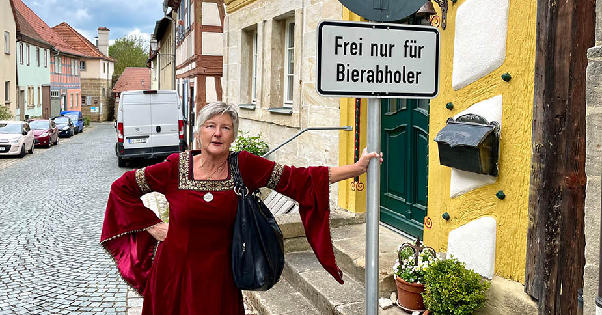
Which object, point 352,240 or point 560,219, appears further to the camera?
point 352,240

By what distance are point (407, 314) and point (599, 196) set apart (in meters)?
1.72

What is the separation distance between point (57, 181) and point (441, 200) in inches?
480

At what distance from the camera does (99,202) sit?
11.2 meters

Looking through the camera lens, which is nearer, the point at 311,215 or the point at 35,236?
the point at 311,215

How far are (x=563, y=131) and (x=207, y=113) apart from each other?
181cm

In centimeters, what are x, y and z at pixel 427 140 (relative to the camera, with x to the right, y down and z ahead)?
(107, -14, 504)

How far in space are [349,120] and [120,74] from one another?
6883cm

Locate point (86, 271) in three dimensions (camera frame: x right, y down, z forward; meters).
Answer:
(-2.33, 1.24, 6.43)

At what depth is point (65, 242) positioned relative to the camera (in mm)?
7811

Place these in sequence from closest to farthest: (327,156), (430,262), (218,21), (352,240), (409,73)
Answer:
1. (409,73)
2. (430,262)
3. (352,240)
4. (327,156)
5. (218,21)

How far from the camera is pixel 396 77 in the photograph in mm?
2341

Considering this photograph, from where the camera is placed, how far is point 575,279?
3035 millimetres

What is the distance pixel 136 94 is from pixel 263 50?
337 inches

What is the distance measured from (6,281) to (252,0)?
20.5 ft

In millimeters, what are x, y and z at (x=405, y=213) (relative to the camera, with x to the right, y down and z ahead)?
(963, 512, 5465)

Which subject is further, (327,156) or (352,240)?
(327,156)

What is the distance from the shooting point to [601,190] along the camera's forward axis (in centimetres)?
240

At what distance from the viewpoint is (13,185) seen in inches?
531

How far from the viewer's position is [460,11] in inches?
156

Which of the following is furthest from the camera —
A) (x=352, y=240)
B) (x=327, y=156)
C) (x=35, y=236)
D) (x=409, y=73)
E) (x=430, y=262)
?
(x=35, y=236)

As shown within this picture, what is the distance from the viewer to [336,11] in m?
6.64

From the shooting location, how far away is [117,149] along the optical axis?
18.4m
